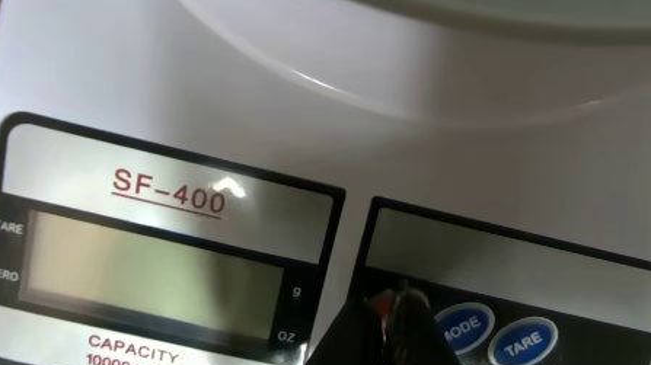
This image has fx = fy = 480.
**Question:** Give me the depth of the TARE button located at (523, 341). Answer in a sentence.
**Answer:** The camera is 10.2 centimetres from the TARE button located at (523, 341).

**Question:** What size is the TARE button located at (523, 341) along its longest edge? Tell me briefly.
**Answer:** Looks like 1.6 centimetres.

